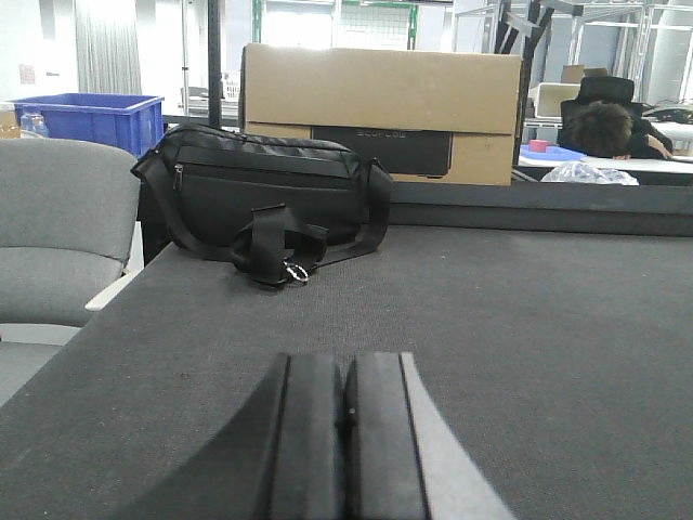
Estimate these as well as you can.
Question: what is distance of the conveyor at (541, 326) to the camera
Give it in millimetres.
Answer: 545 millimetres.

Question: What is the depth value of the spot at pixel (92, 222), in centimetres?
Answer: 108.4 centimetres.

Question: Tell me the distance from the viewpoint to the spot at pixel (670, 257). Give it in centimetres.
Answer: 79.6 centimetres.

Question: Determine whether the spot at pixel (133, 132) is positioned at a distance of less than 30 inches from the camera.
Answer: Nope.

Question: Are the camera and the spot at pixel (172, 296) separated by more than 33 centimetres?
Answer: Yep.

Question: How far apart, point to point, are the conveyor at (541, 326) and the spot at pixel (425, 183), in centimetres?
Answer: 38.4 centimetres.

